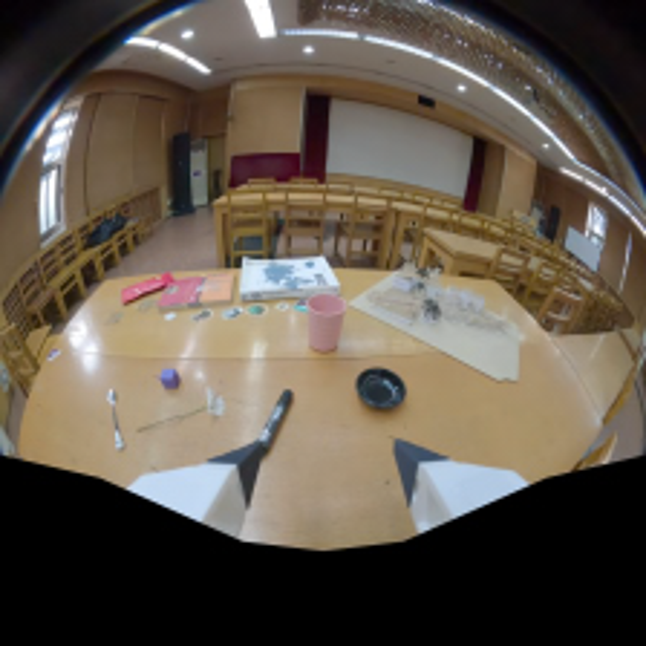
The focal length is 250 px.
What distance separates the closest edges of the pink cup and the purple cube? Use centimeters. 28
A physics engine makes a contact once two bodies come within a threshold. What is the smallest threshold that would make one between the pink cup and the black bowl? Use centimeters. 9
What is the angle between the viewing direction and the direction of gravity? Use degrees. 53
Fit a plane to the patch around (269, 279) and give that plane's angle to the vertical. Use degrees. 89
